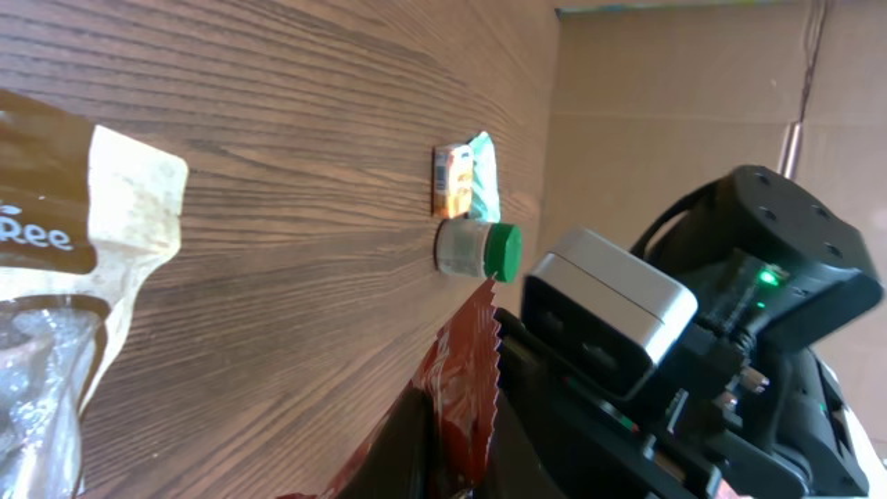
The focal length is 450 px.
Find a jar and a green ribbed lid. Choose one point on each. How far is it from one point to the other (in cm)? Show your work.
Jar: pixel (478, 247), depth ~ 48.5 cm
Green ribbed lid: pixel (506, 240), depth ~ 47.8 cm
Gap across the image ~ 3.0 cm
Depth gap = 48.5 - 47.8 = 0.7 cm
Distance = sqrt(gap across the image**2 + depth gap**2) = sqrt(3.0**2 + 0.7**2) = 3.1 cm
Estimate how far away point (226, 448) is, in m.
0.272
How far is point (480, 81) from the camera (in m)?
0.579
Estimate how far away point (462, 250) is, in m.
0.494
